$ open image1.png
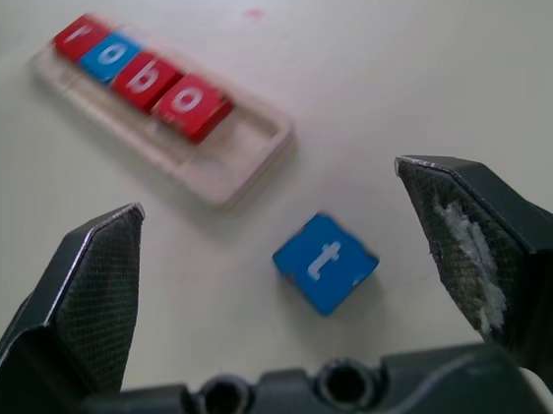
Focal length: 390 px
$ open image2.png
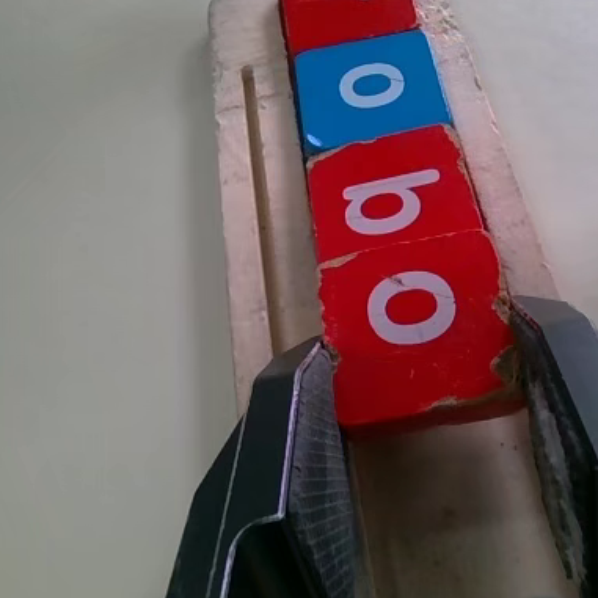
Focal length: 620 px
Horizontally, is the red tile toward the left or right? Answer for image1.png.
left
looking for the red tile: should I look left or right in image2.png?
right
